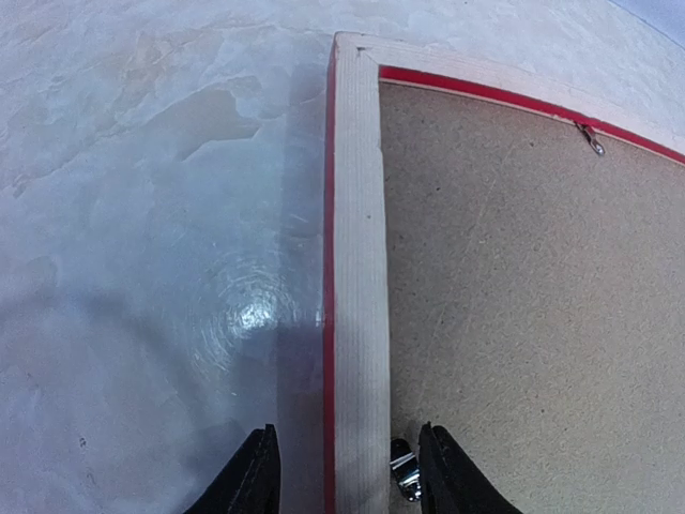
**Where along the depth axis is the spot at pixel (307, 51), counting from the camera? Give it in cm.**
14.2 centimeters or so.

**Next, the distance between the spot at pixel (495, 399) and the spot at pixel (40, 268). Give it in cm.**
I'd say 16.2 centimeters.

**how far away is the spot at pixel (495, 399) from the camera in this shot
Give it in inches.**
It's roughly 4.4 inches from the lens.

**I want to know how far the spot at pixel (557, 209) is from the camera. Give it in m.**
Roughly 0.135 meters.

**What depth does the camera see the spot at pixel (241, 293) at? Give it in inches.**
4.5 inches.

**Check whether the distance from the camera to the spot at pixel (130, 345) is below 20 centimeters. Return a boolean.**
true

